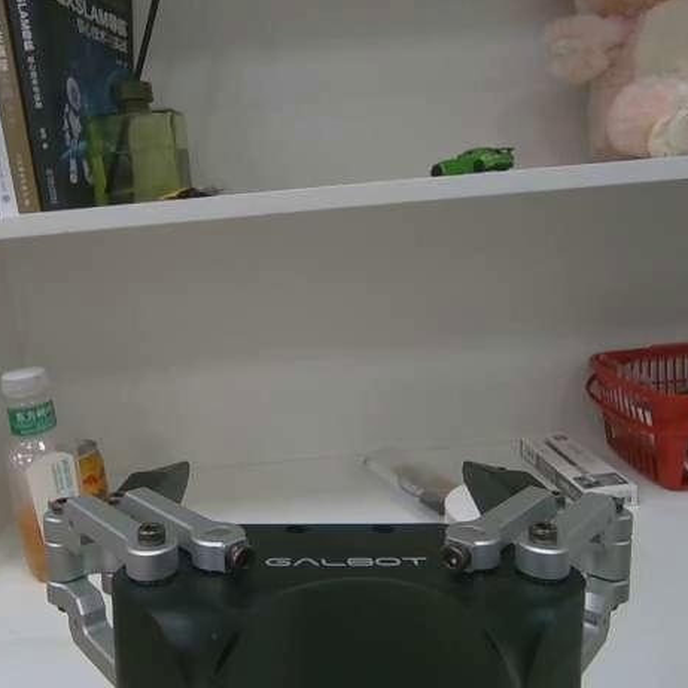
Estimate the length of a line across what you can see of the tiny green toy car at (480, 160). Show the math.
Actual size: about 7.3 cm
Endpoints: (436, 164), (514, 157)
Size in the image = sqrt((514 - 436)^2 + (164 - 157)^2) = 78 px
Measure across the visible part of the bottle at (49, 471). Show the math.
Actual size: about 5.9 cm
Endpoints: (10, 478), (76, 467)
Size in the image = sqrt((76 - 10)^2 + (478 - 467)^2) = 67 px
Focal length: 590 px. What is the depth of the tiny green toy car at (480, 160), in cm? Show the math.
Distance = focal length * actual size / size in the image = 590 * 7.3 / 78 = 55.2 cm
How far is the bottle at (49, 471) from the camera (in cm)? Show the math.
Distance = focal length * actual size / size in the image = 590 * 5.9 / 67 = 52.0 cm
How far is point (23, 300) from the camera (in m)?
0.729
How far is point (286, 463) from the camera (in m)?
0.772
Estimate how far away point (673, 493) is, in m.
0.620
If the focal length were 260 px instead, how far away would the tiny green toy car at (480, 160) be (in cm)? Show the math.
Distance = focal length * actual size / size in the image = 260 * 7.3 / 78 = 24.3 cm
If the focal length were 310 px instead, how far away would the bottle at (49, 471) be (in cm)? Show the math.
Distance = focal length * actual size / size in the image = 310 * 5.9 / 67 = 27.3 cm
